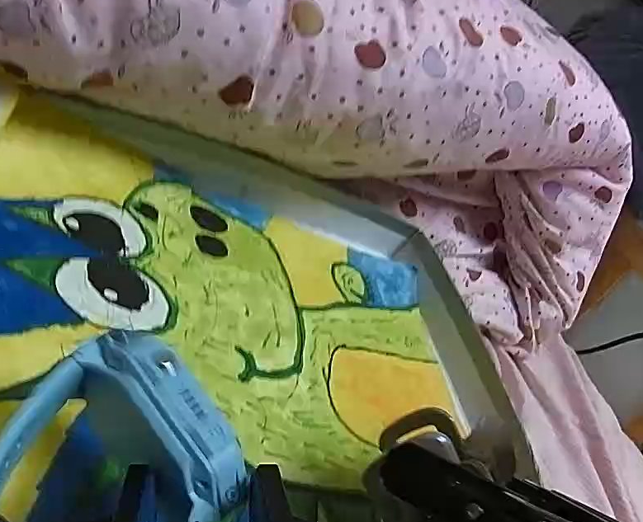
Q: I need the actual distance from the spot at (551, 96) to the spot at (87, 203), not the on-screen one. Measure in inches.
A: 12.2
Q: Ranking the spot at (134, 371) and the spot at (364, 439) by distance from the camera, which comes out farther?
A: spot at (364, 439)
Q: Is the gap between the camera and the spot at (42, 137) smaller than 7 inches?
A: No.
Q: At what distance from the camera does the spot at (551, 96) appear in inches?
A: 12.7
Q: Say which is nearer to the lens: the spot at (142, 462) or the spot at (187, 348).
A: spot at (142, 462)
